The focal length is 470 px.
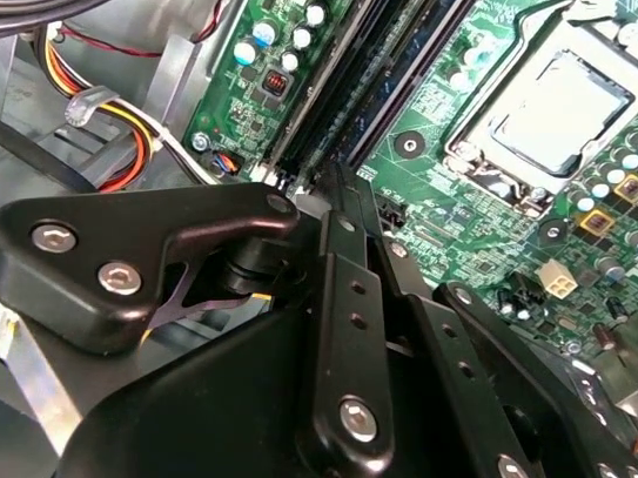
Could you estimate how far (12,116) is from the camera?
154 mm

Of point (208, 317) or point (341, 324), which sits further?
point (208, 317)

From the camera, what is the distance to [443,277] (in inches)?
8.67

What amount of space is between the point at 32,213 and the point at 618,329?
24.8cm

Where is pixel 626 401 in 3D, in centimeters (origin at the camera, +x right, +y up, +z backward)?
(14.0, -7.4, -21.5)

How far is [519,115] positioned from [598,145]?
0.03 m

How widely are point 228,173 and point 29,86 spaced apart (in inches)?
3.17

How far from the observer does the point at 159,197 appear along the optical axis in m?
0.10

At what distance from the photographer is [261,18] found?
15.9 cm

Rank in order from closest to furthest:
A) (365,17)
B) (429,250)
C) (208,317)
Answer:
(365,17) < (429,250) < (208,317)

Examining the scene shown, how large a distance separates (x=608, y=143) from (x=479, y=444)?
0.491 feet

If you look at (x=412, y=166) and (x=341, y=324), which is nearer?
(x=341, y=324)

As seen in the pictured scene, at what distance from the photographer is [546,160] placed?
0.18m

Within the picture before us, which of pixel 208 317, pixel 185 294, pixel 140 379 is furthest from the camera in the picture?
pixel 208 317

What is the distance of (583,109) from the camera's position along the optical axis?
0.17 m

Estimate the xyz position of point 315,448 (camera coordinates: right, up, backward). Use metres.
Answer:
(0.000, -0.028, -0.062)

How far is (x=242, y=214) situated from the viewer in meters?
0.11

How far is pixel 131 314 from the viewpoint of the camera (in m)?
0.07

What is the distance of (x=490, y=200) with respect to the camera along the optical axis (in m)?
0.20

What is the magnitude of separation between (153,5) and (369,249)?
13.2cm

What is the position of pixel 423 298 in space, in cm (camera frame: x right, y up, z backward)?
(2.4, -1.3, -10.6)

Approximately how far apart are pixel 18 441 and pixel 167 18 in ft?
0.56

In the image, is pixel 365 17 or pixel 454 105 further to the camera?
pixel 454 105
